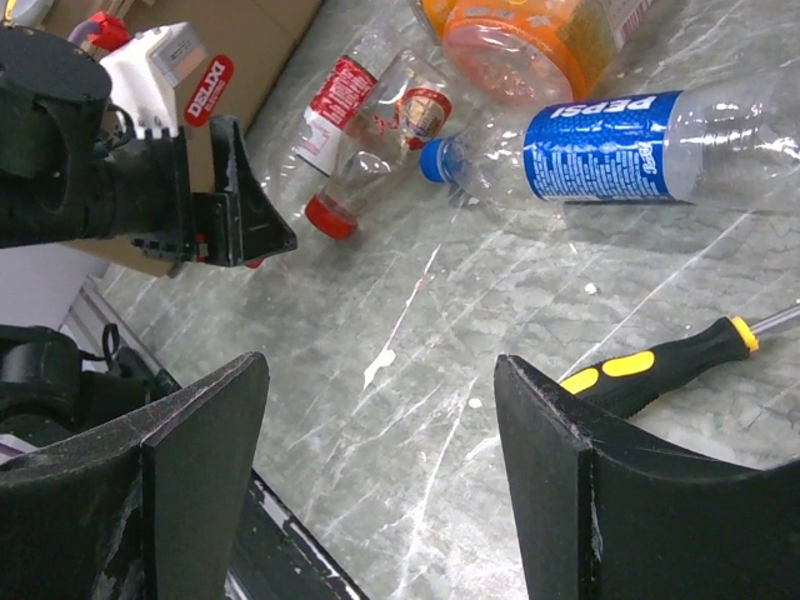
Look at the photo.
1. Do I correct left or right to get aligned with the screwdriver?
right
2. Depth estimate for the screwdriver, please.
25.4cm
3. How far in the gripper's pointing direction does the bottle seen at 729,144 lie beyond the fingertips?
11.9cm
